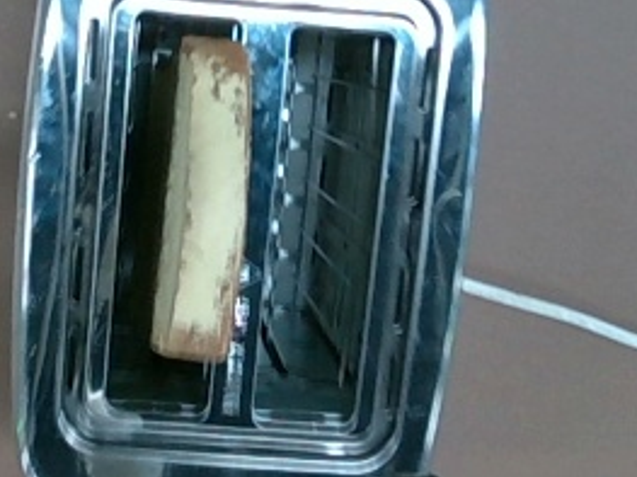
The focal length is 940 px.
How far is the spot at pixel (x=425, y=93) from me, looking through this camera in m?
0.322 metres.
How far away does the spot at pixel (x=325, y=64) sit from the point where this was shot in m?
0.418 metres.
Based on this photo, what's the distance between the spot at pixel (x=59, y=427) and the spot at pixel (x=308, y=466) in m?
0.088 metres.
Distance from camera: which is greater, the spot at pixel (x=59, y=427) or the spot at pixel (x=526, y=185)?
The spot at pixel (x=526, y=185).
